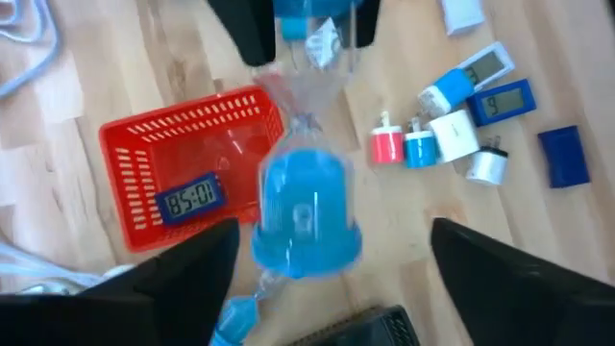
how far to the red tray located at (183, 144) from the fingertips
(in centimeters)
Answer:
25.5
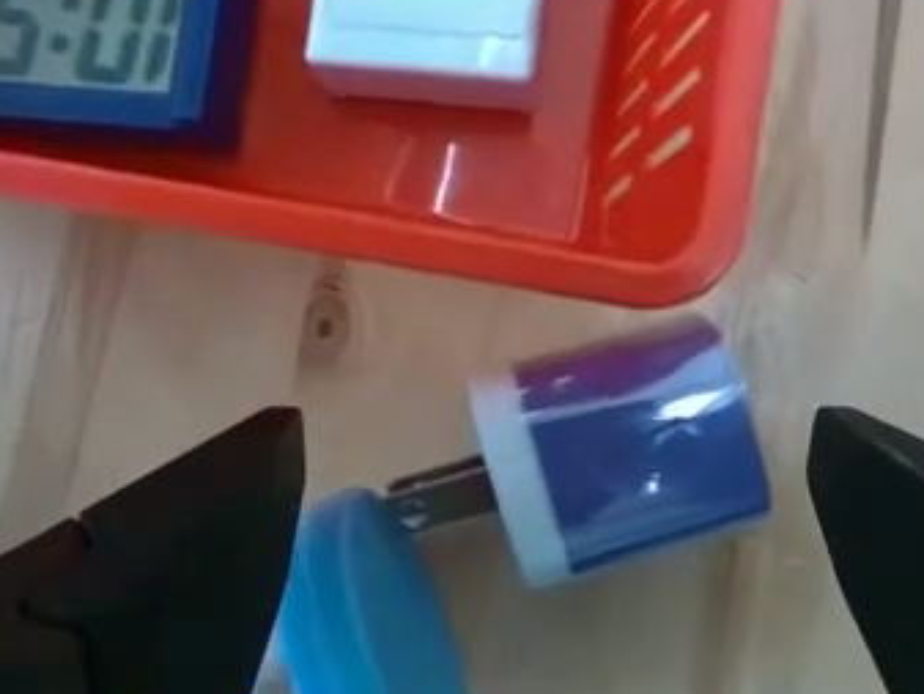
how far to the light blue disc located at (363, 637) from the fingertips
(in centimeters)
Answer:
3.3
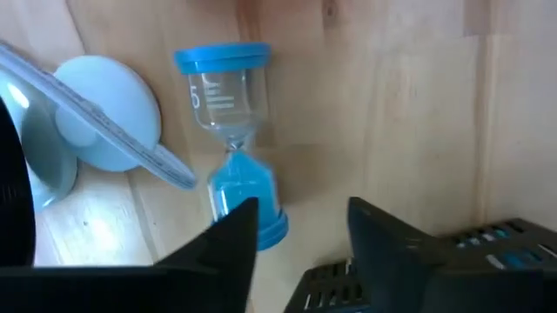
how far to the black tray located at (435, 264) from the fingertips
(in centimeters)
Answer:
5.5
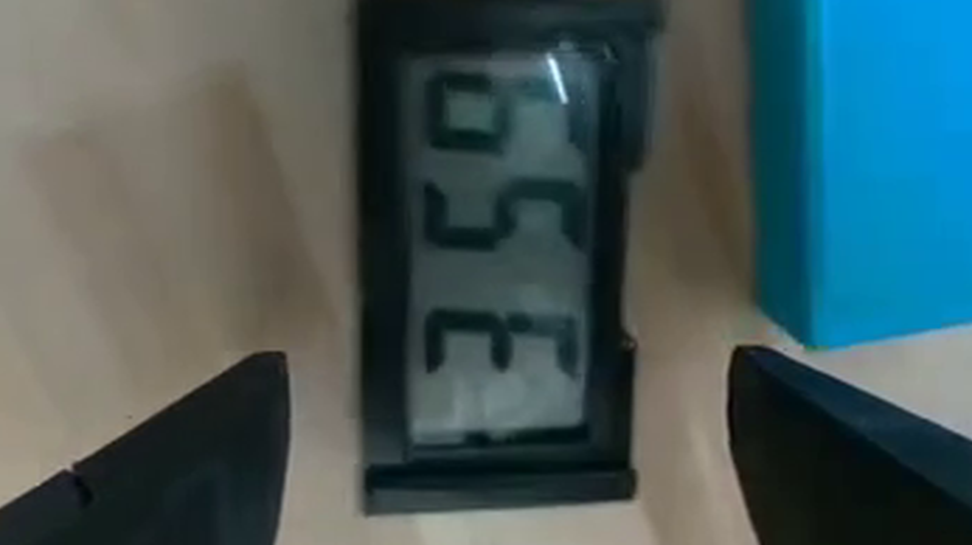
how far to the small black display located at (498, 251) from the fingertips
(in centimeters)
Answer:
1.8
